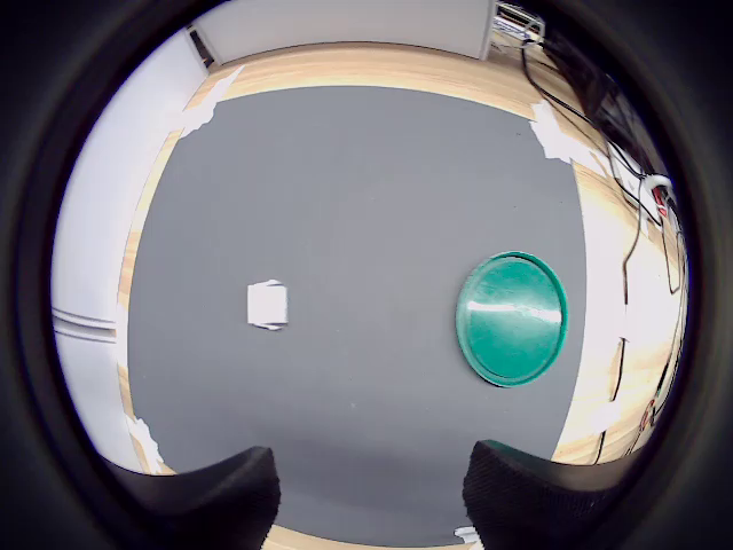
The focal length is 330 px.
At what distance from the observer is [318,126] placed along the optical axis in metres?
0.224

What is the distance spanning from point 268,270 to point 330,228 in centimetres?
4.9

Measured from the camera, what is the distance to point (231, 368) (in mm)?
198

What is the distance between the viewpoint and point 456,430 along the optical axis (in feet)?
0.595

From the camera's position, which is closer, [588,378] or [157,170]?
[588,378]

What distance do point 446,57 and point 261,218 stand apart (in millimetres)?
247

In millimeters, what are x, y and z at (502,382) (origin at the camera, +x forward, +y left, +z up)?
(180, -84, -62)

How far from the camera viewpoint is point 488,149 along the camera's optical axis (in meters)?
0.211

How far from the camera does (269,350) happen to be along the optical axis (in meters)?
0.199

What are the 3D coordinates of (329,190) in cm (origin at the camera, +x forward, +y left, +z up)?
(21.3, 2.8, 6.3)

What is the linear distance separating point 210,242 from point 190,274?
0.030 meters

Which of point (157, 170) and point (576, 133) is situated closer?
point (576, 133)

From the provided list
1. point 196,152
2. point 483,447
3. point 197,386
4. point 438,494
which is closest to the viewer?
point 483,447

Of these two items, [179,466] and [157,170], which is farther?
[157,170]

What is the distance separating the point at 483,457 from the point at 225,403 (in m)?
0.187

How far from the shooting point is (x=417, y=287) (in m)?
0.198

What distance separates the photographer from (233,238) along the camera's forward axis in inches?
8.39

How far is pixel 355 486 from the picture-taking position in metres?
0.179

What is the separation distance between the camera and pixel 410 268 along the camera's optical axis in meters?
0.200

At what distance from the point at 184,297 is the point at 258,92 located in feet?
0.676

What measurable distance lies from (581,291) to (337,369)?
184mm

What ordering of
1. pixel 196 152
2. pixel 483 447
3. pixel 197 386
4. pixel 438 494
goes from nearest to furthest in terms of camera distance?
pixel 483 447, pixel 438 494, pixel 197 386, pixel 196 152

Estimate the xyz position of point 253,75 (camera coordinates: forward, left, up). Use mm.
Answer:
(247, 129, 233)
